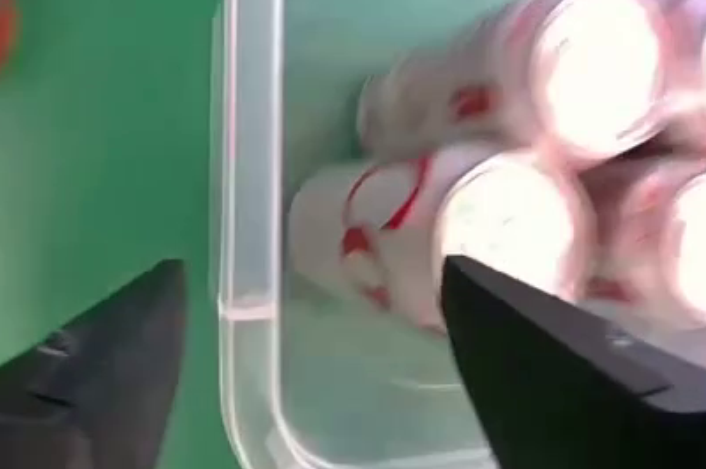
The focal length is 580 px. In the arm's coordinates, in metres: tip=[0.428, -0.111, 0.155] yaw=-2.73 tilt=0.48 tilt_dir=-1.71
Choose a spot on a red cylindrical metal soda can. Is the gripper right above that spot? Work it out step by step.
Red cylindrical metal soda can: pixel (698, 226)
Spot straight below the gripper: (205, 250)
Error right in the image ≈ 0.149 m
Error up in the image ≈ 0.012 m
Image right, in the arm's axes = (cos(yaw), sin(yaw)) = (cos(-2.73), sin(-2.73)) = (-0.916, -0.400)
Image up, in the arm's axes = (-sin(yaw), cos(yaw)) = (0.400, -0.916)
Move = error right * image right + error up * image up = 0.149 * (-0.916, -0.400) + 0.012 * (0.400, -0.916) = (-0.132, -0.071) m
Target = tip + move = (0.428, -0.111) + (-0.132, -0.071) = (0.296, -0.182) m
Distance to move = sqrt((-0.132)^2 + (-0.071)^2) = 0.150 m
Lined up (within 0.02 m)? 0.150 >= 0.02, so no
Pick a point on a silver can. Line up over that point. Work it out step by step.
Silver can: pixel (546, 80)
Spot straight below the gripper: (205, 250)
Error right in the image ≈ 0.083 m
Error up in the image ≈ 0.055 m
Image right, in the arm's axes = (cos(yaw), sin(yaw)) = (cos(-2.73), sin(-2.73)) = (-0.916, -0.400)
Image up, in the arm's axes = (-sin(yaw), cos(yaw)) = (0.400, -0.916)
Move = error right * image right + error up * image up = 0.083 * (-0.916, -0.400) + 0.055 * (0.400, -0.916) = (-0.054, -0.084) m
Target = tip + move = (0.428, -0.111) + (-0.054, -0.084) = (0.374, -0.195) m
Distance to move = sqrt((-0.054)^2 + (-0.084)^2) = 0.100 m
Already lined up (within 0.02 m)? 0.100 >= 0.02, so no
